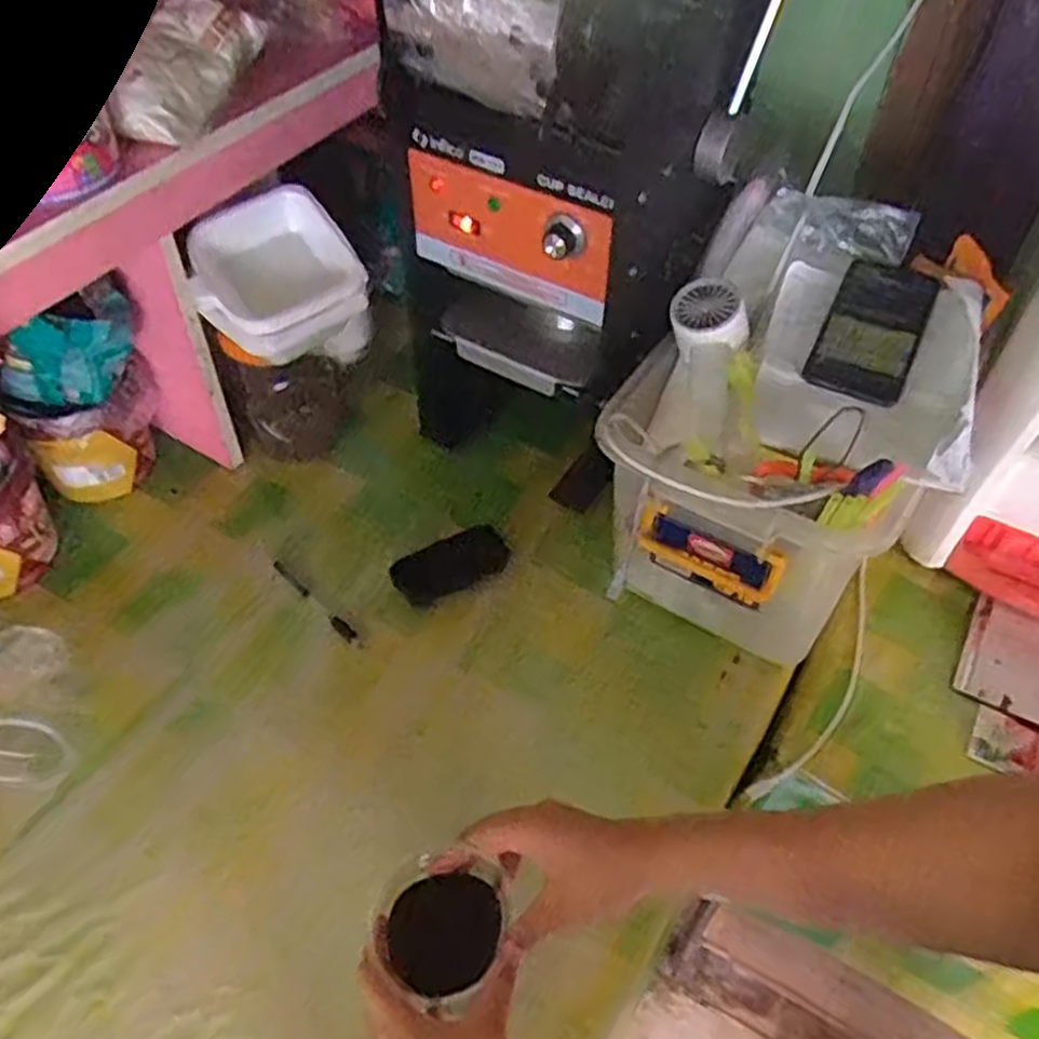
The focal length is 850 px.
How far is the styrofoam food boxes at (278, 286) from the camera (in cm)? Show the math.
Edges: (187, 280), (368, 280)
True size across the line of sight ≈ 16.0 cm
Size in pixels = 368 − 187 = 181 px
Distance = focal length × true size ÷ size in pixels = 850 × 16.0 ÷ 181 = 75.1 cm
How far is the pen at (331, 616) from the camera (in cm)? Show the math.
Edges: (275, 560), (360, 645)
True size across the line of sight ≈ 11.3 cm
Size in pixels = √((360 − 275)² + (645 − 560)²) = 120 px
Distance = focal length × true size ÷ size in pixels = 850 × 11.3 ÷ 120 = 80.0 cm
